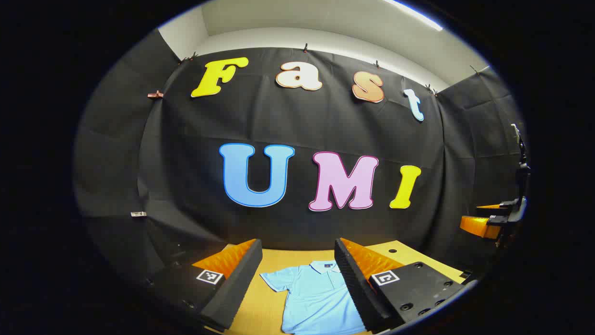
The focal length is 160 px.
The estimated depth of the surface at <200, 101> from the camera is 59.2 cm.
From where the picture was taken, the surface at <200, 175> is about 61.4 cm away.
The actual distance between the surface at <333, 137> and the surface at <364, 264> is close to 65.6 cm.
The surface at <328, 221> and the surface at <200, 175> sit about 67.3 cm from each other.
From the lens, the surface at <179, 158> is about 59.1 cm away.
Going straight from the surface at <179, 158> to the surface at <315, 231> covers 80.4 cm.
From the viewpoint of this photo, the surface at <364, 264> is 8.2 cm away.
